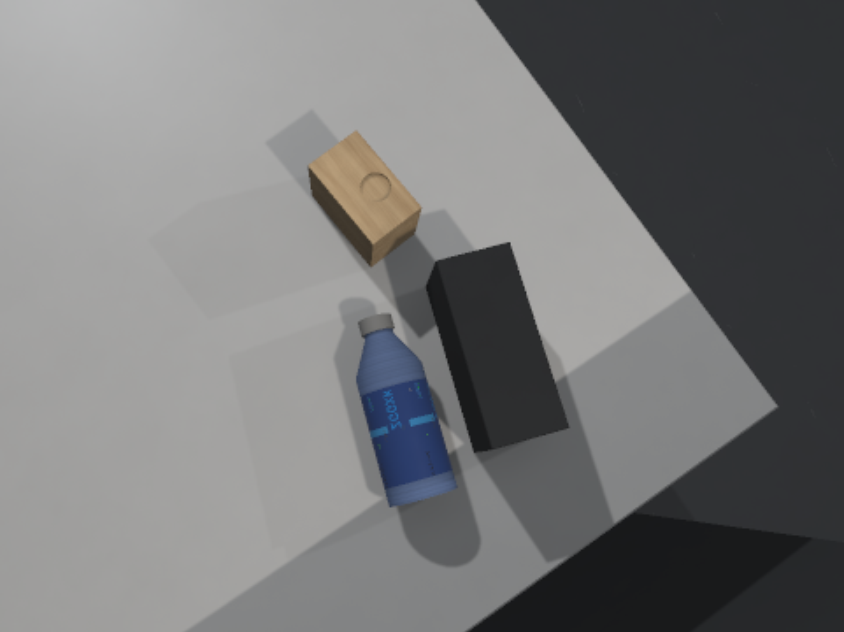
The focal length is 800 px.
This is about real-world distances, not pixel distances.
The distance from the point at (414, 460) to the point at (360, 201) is 8.6 inches.
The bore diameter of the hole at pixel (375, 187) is 1.0 inches.
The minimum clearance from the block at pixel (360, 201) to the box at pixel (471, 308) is 1.8 inches.
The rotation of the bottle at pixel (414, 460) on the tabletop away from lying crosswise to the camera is 74°.
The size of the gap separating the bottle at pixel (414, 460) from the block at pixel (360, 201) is 2.1 inches.
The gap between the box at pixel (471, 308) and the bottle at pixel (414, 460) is 1.0 inches.
